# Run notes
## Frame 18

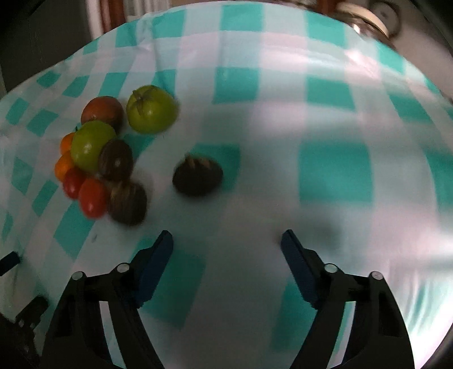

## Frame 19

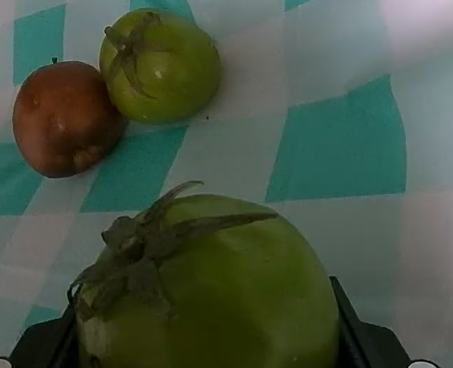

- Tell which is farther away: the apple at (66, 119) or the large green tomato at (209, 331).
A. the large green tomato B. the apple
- B
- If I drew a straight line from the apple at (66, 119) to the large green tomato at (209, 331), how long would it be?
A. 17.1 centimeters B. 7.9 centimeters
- A
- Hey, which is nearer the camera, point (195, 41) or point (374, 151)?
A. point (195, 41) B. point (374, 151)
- B
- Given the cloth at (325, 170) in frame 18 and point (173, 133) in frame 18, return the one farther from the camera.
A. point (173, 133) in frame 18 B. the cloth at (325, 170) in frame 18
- A
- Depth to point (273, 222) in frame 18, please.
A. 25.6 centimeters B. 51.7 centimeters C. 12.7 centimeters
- C
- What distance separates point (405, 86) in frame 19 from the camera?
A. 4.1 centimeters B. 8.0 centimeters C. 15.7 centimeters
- C
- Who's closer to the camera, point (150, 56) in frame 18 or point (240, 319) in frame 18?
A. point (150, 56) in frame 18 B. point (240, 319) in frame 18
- B
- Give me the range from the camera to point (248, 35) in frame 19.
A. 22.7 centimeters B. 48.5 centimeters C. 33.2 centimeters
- A
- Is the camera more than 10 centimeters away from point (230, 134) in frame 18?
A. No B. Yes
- B
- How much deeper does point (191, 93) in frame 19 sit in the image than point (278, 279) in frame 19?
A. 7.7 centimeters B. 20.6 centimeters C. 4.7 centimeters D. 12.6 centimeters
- D
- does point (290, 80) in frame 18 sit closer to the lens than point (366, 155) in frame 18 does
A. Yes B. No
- B
